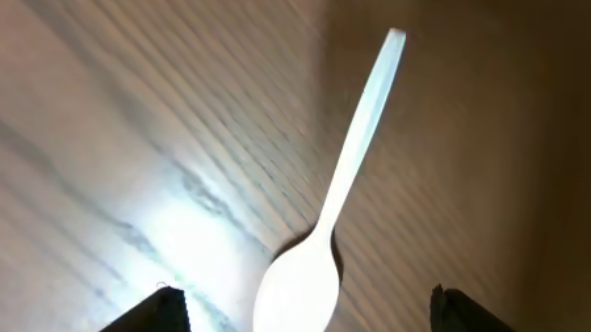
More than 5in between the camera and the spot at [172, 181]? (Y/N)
Y
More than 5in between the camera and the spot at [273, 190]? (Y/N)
Y
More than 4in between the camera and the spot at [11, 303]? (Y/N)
Y
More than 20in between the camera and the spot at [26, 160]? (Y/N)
N
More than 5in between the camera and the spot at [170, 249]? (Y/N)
Y
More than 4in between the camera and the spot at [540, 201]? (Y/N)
Y
